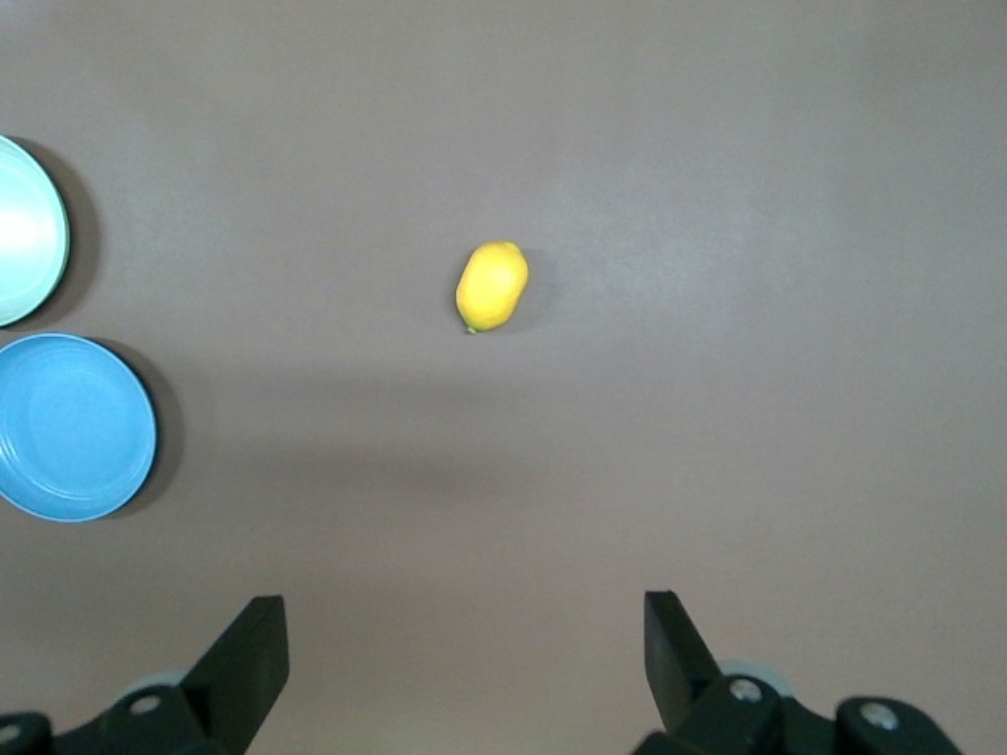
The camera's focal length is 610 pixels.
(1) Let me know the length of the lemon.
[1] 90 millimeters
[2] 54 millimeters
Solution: 1
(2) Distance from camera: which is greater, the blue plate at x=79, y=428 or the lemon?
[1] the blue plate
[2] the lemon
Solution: 1
